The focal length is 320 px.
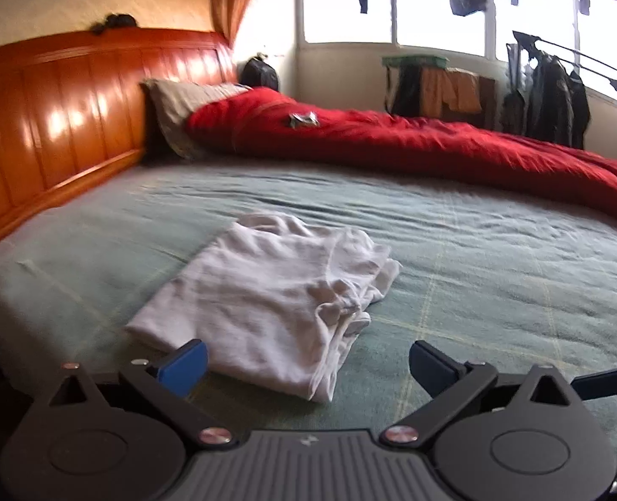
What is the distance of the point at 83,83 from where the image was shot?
28.56 inches

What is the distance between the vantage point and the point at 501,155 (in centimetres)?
70.2

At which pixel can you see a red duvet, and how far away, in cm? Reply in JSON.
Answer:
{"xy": [418, 144], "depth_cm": 76.6}

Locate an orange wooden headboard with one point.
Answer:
(49,118)

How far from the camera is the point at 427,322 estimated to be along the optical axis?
30.1 centimetres

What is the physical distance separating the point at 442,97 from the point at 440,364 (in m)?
1.999

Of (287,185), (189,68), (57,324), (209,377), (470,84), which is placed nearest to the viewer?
(209,377)

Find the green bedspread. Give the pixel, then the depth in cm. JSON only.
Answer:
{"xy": [503, 279], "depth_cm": 36.1}

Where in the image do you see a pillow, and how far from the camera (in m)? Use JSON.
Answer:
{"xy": [184, 105], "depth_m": 1.040}

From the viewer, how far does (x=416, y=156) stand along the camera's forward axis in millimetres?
757

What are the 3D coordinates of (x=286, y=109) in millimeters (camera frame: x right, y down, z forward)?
(-74, -484, 1004)

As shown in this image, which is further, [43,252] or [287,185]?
[287,185]

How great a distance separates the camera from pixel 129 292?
0.343 meters

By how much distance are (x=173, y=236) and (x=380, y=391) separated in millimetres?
386

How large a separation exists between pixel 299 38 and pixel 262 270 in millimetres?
2793

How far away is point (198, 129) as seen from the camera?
1004 millimetres

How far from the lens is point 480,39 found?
6.094ft

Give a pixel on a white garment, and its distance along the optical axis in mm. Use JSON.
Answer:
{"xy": [278, 296], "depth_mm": 300}

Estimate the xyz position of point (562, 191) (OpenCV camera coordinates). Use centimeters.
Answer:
(68.5, -17.0, 64.1)

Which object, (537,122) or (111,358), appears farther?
(537,122)

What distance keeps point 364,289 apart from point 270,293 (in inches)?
3.67

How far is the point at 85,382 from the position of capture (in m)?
0.066
